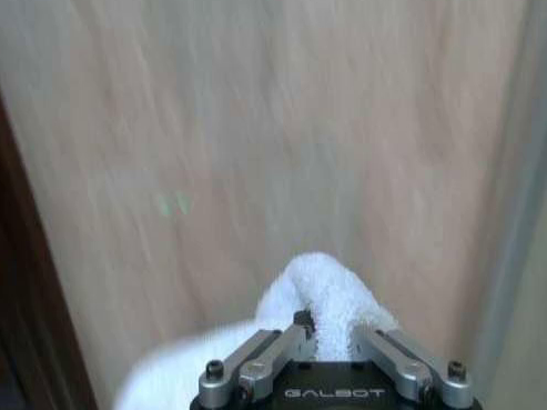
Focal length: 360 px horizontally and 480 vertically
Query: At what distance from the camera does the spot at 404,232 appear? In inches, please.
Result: 19.4
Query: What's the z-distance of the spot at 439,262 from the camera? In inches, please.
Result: 19.7
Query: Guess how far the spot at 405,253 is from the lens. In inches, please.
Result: 19.6
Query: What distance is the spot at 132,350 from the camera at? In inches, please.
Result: 22.2
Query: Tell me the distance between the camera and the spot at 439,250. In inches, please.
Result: 19.5
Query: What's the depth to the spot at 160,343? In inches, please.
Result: 21.7
